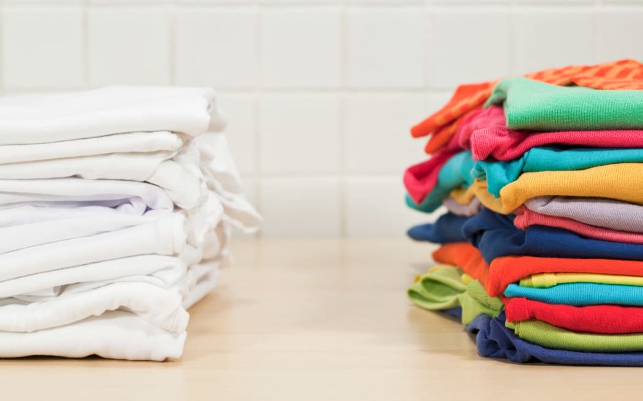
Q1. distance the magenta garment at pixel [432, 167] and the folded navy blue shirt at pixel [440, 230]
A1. Roughly 0.069 m.

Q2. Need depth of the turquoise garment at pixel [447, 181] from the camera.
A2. Roughly 1.016 m.

